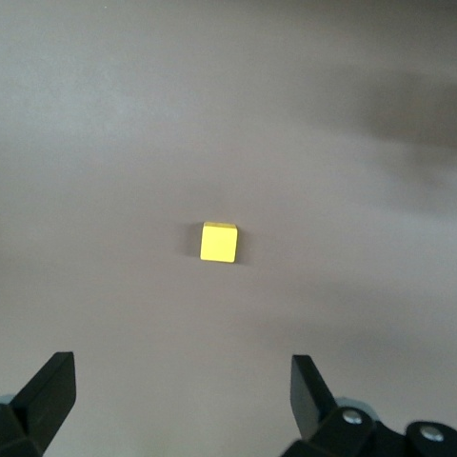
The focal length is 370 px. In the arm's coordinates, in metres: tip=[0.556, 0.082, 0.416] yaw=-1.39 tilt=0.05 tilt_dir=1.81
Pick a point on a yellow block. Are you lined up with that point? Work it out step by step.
Yellow block: at (220, 237)
Going straight down, the gripper lands at: (214, 240)
Error right in the image: about 0.009 m
Error up in the image: about 0.003 m
Image right, in the arm's axes = (cos(yaw), sin(yaw)) = (cos(-1.39), sin(-1.39)) = (0.180, -0.984)
Image up, in the arm's axes = (-sin(yaw), cos(yaw)) = (0.984, 0.180)
Move = error right * image right + error up * image up = 0.009 * (0.180, -0.984) + 0.003 * (0.984, 0.180) = (0.005, -0.008) m
New position = tip + move = (0.556, 0.082) + (0.005, -0.008) = (0.561, 0.074) m
Distance to move = sqrt(0.005^2 + (-0.008)^2) = 0.009 m
Lined up (within 0.02 m)? 0.009 < 0.02, so yes
